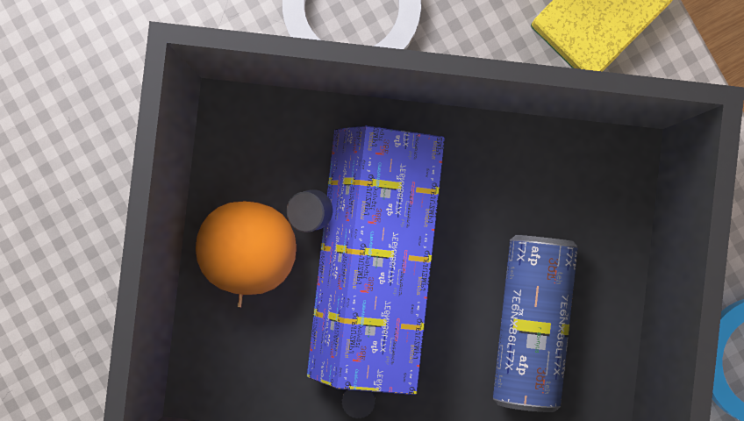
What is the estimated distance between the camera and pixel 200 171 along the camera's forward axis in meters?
1.267

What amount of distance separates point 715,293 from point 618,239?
222 mm

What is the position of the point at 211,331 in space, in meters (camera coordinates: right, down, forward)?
(-0.128, 0.097, 1.264)

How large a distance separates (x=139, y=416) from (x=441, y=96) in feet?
1.086

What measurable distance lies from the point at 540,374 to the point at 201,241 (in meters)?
0.279

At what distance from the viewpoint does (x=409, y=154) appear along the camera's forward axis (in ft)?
3.906

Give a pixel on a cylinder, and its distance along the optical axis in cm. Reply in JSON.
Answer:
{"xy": [309, 210], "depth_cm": 121.3}

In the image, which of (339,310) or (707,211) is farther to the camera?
(339,310)

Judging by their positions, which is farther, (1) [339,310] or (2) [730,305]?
(2) [730,305]

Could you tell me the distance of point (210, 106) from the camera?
126.9 centimetres

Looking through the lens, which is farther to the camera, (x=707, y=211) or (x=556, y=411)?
(x=556, y=411)

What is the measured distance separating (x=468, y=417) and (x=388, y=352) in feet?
0.381

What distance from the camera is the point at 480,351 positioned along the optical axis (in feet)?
4.148

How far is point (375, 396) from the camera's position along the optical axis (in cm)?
126.3

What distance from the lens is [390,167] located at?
118.6 centimetres

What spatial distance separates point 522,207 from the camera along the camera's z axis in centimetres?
126.7

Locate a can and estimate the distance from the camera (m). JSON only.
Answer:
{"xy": [535, 324], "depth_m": 1.212}

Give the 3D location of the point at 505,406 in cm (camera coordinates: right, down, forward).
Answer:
(10.4, 15.2, 122.2)

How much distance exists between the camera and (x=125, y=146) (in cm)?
127.1
